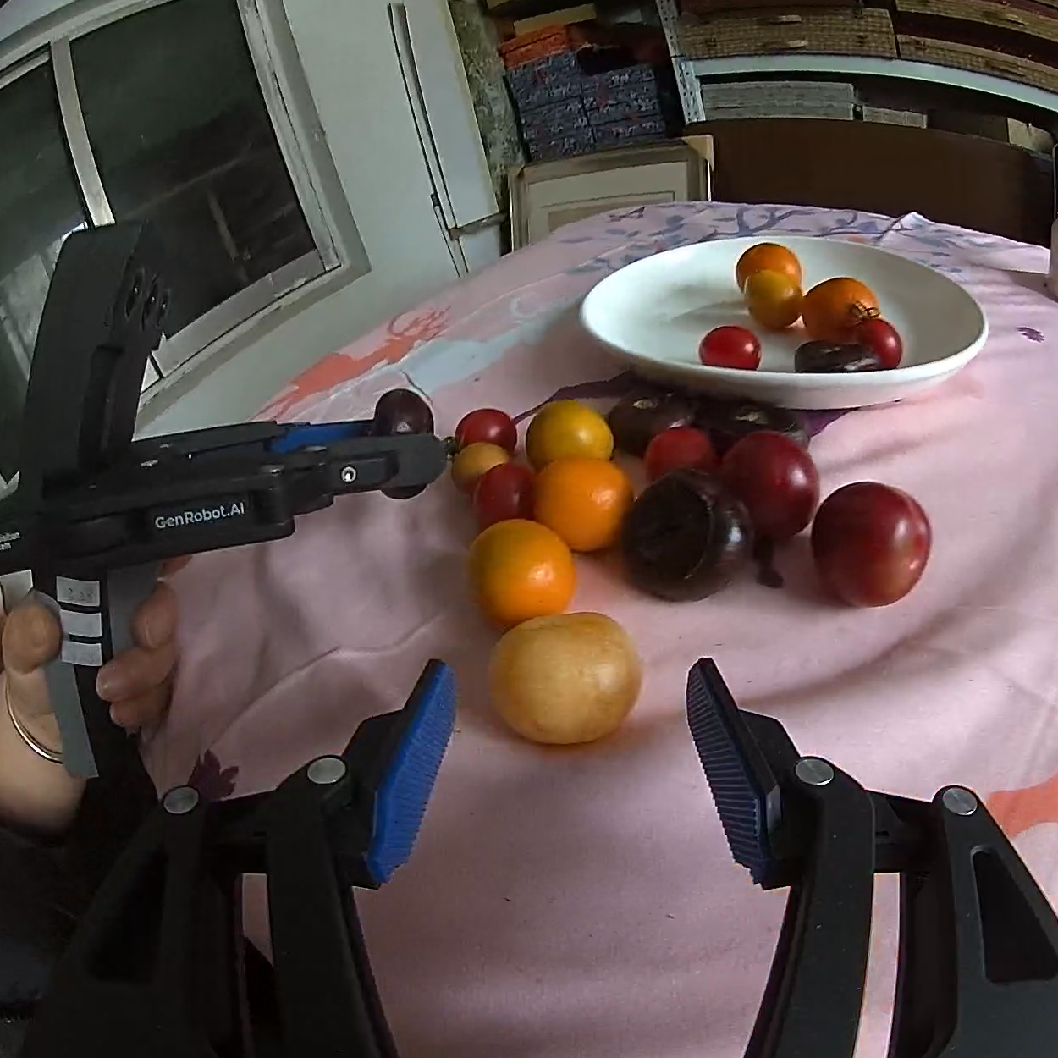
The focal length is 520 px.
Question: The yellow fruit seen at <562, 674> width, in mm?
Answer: Just about 40 mm.

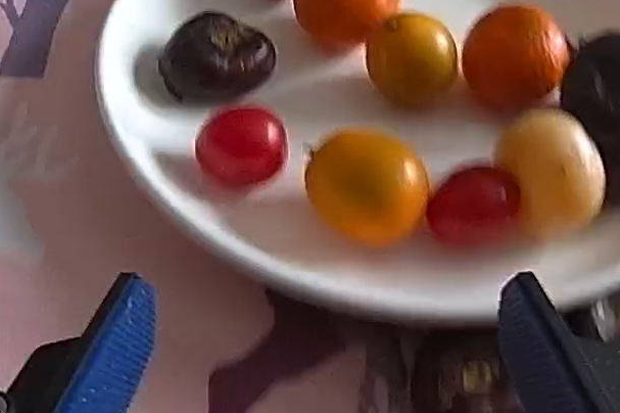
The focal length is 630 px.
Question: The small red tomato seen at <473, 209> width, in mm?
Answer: Just about 30 mm.

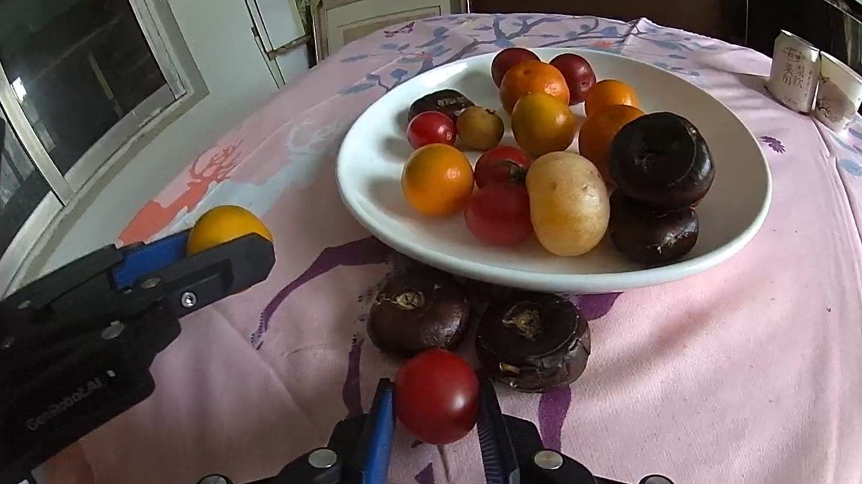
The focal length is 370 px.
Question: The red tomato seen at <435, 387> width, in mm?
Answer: Just about 27 mm.

